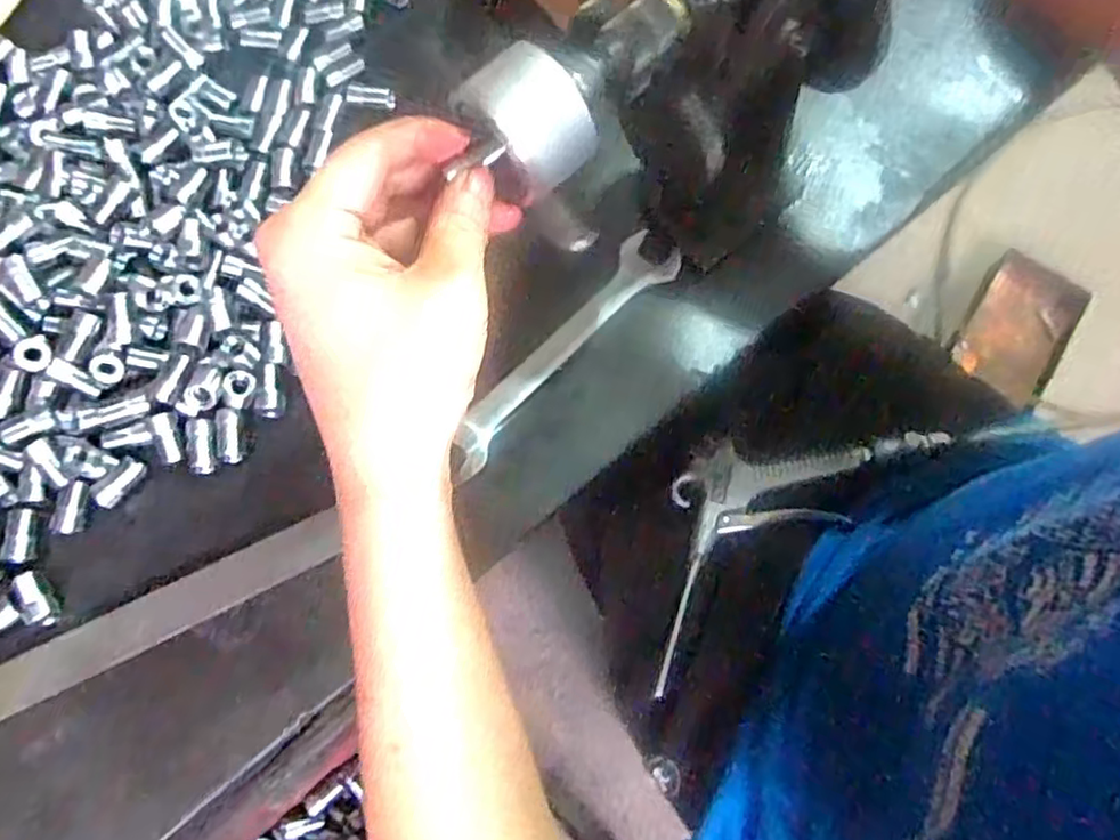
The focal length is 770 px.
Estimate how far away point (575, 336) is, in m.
0.411
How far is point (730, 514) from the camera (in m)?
0.491
